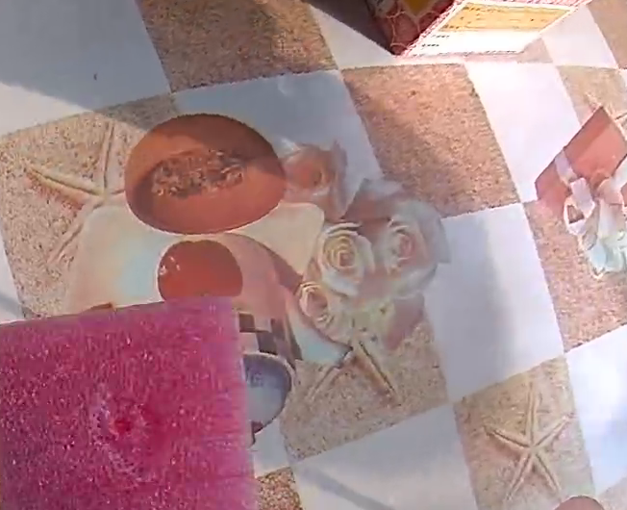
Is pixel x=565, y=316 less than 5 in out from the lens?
Nope
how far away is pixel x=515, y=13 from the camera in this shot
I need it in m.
0.234 m
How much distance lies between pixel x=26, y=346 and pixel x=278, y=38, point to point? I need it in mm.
181 mm
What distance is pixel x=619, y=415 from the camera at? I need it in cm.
26.0 cm
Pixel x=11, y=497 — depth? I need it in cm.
8.3 cm
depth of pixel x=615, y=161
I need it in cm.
30.6 cm
